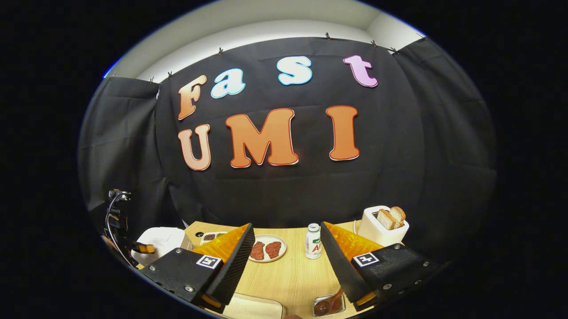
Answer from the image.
Input: Is the toaster at (379, 228) nearer the camera than pixel (284, 259), or is it the reverse?
Output: the toaster at (379, 228)
Input: Is the small bottle at (313, 241) nearer the camera than pixel (259, 219), or is it the reverse?
Output: the small bottle at (313, 241)
Input: closer one? pixel (282, 66) / pixel (199, 132)
Output: pixel (282, 66)
Input: Compute the depth of pixel (335, 105) in camera coordinates. Report lengths in centimetres.
Output: 61.6 centimeters
